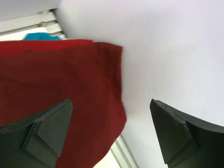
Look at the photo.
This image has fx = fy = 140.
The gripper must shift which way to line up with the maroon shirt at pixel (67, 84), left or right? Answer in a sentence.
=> To line up with the maroon shirt at pixel (67, 84), the gripper must shift left.
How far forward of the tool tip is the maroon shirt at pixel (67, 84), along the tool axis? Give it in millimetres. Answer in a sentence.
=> In the pointing direction, the distance still to close between the jaws and the maroon shirt at pixel (67, 84) is 70 mm.
